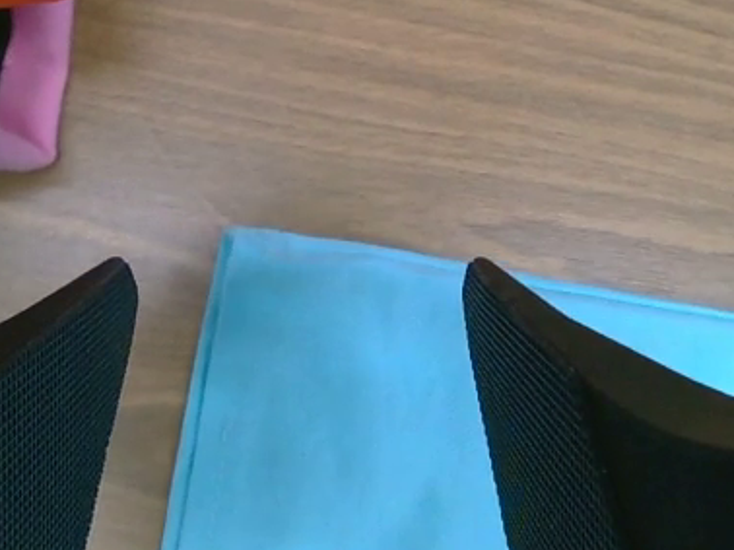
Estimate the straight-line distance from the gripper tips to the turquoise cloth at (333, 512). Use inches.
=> 3.6 inches.
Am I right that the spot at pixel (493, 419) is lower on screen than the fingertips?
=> Yes.
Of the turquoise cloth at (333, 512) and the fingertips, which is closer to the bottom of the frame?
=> The turquoise cloth at (333, 512).
